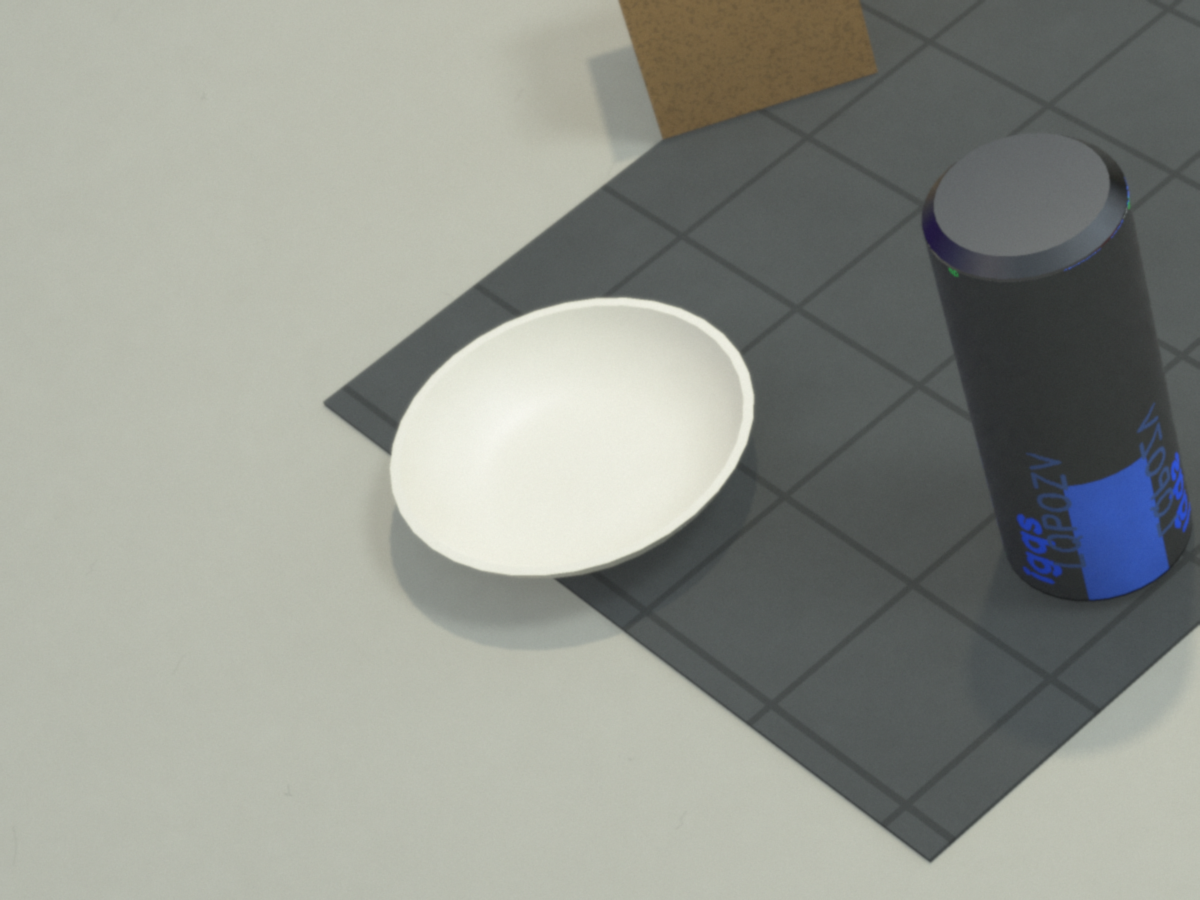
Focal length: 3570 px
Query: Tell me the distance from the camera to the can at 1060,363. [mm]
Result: It's roughly 914 millimetres from the lens.
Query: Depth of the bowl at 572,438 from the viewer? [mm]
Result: It's roughly 1074 millimetres from the lens.
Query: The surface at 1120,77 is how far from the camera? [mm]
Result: 1129 millimetres, roughly.
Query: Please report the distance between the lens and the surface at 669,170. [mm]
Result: Maybe 1152 millimetres.
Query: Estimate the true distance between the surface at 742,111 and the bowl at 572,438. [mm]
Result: Around 147 millimetres.
